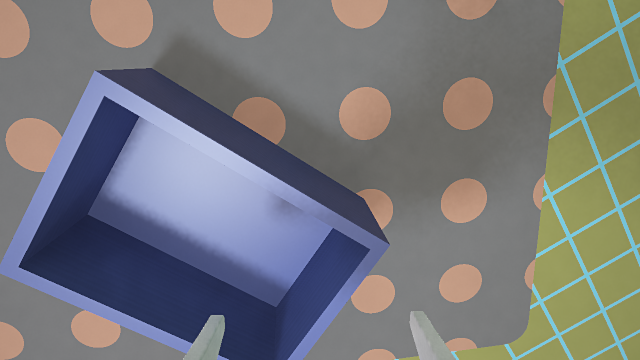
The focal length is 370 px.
How much more forward travel do the fingers need to be level with the spot at pixel 312,166 (millimetres)? Roughly is fine.
80 mm.
How far do the fingertips need to slide left or right to match up with the bin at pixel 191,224 (millimetres)? Roughly is fine.
72 mm to the left.
how far in front of the tool tip is the bin, along the approach
[millimetres] Roughly is fine.
73 mm.
Approach-axis distance from fingertips to the spot at pixel 6,336, please. [millimetres] Roughly is fine.
68 mm.
Is the spot at pixel 473,273 within a radius of 290 mm around the gripper fingertips?
Yep.
What's the left-right separation from the fingertips to the spot at pixel 6,336 (millimetres)? Roughly is fine.
191 mm to the left.
Compute the x-y correction (end-effector frame, no approach) needed to point the gripper at the spot at pixel 312,166. [millimetres] Roughly is fine.
2 mm to the left; 41 mm up.
